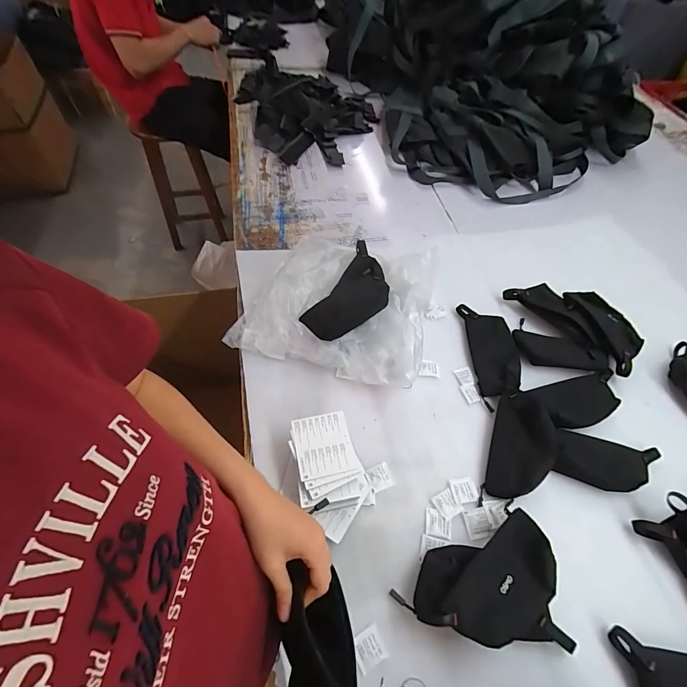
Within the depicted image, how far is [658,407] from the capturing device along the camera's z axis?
0.71m

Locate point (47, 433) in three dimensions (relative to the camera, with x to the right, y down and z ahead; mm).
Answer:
(-166, 50, 199)

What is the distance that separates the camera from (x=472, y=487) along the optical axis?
23.63 inches

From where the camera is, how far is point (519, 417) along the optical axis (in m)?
0.67

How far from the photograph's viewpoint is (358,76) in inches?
62.90

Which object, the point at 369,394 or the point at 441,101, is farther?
the point at 441,101

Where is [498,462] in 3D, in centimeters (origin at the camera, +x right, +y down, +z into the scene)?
(27.3, 20.9, 62.5)

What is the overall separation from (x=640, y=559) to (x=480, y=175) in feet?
3.48

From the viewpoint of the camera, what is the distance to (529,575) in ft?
1.63

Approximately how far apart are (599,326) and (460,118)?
0.86 meters

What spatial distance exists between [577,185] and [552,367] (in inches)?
32.65

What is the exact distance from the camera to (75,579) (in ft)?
0.62

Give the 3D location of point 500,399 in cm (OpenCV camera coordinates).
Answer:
(30.4, 10.9, 68.8)

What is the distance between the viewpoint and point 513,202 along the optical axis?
115.2cm

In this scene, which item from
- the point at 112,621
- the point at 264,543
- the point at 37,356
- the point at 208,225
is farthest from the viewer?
the point at 208,225

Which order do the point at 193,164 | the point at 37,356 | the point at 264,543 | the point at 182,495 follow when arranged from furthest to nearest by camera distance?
the point at 193,164, the point at 264,543, the point at 182,495, the point at 37,356

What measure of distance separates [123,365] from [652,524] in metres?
0.78

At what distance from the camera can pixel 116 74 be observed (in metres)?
1.28

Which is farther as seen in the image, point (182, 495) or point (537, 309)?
point (537, 309)

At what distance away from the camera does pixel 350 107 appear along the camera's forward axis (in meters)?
1.31

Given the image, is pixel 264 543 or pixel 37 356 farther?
pixel 264 543

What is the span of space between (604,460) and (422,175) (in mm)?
925

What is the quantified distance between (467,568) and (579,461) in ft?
0.92
